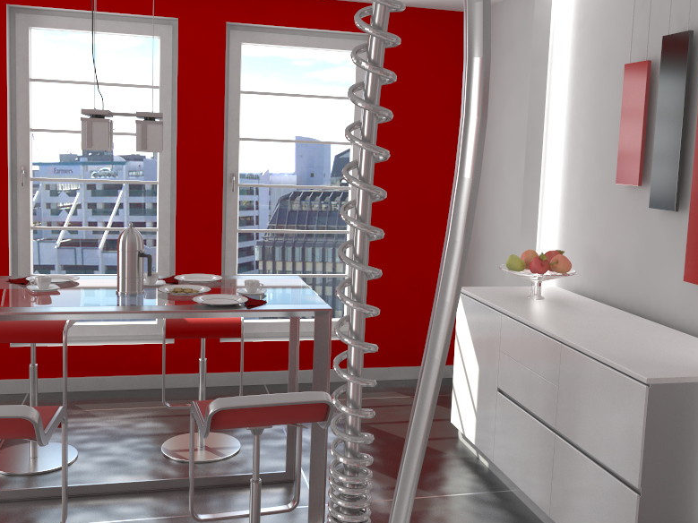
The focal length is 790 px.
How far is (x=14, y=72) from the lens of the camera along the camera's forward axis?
497 cm

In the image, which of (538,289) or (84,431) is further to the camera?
(84,431)

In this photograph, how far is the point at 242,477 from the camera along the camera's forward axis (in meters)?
3.85

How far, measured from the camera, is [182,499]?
3683mm

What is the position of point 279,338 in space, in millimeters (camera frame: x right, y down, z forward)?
(-482, 535, 5523)

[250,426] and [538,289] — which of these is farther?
[538,289]

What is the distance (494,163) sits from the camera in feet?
16.8

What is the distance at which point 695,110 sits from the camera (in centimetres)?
348

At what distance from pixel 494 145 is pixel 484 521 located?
2.49 m

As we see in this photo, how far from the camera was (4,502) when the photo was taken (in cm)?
360

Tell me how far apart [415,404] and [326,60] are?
516 cm

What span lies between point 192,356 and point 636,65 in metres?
3.30

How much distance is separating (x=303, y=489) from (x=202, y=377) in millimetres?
839

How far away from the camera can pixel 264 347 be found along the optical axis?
5455mm

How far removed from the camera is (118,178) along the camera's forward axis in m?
5.20

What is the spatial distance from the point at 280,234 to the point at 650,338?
9.32 feet

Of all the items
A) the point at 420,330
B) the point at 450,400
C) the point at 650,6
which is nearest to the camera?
the point at 650,6

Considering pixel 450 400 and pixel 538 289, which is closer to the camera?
pixel 538 289

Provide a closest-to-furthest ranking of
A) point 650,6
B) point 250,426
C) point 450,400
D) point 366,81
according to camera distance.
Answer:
point 366,81 < point 250,426 < point 650,6 < point 450,400

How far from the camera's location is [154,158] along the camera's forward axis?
17.2 ft

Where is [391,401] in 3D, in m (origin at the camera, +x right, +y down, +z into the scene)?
(0.28, 0.91, 5.19)

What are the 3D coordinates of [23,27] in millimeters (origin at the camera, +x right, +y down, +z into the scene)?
(-2003, -1445, 4928)

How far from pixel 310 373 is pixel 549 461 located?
95.5 inches
